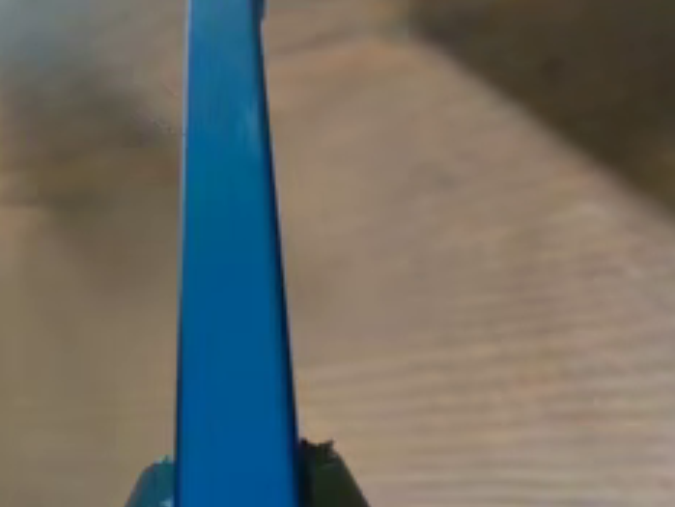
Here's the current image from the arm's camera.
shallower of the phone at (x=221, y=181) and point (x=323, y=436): phone at (x=221, y=181)
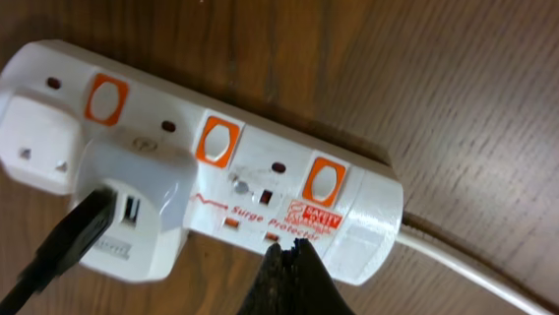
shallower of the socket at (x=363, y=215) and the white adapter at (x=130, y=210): white adapter
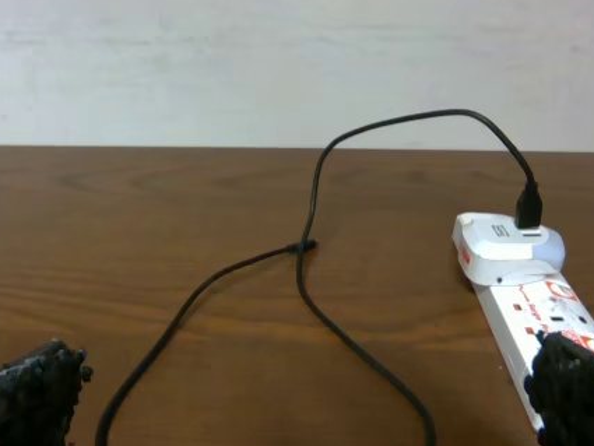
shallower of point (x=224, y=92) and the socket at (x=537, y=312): socket at (x=537, y=312)
